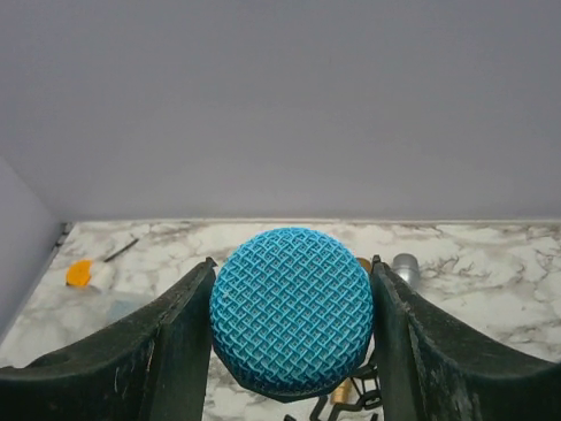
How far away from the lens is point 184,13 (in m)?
0.61

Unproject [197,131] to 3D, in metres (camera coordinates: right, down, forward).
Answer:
(-0.139, -0.132, 0.771)

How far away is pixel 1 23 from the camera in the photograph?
68.4 cm

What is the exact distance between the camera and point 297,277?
0.12 meters

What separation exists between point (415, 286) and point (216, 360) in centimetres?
33.6

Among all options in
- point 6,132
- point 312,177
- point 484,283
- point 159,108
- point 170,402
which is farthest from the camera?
point 6,132

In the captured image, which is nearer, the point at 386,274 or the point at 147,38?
the point at 386,274

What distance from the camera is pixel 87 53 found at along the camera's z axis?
0.69 m

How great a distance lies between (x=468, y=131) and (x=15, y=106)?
0.75m

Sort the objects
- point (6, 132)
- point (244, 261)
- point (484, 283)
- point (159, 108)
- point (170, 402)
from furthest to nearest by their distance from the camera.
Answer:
1. point (6, 132)
2. point (159, 108)
3. point (484, 283)
4. point (244, 261)
5. point (170, 402)

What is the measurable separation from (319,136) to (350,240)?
0.21 m

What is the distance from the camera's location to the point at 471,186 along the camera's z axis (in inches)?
29.33

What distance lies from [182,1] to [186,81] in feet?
0.40

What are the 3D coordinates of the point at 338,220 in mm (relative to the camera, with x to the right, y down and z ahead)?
(112, 19, 860)

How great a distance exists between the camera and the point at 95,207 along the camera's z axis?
0.98m

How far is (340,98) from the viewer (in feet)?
2.19

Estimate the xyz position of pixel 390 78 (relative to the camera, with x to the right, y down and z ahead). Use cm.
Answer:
(15.5, -18.5, 62.6)

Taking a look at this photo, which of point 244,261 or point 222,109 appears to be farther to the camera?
point 222,109

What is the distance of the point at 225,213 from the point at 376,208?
302 millimetres

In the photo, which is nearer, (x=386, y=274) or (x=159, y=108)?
(x=386, y=274)

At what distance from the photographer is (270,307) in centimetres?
12.1

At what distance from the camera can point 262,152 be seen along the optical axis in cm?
78.0

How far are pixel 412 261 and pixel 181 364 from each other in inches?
25.68
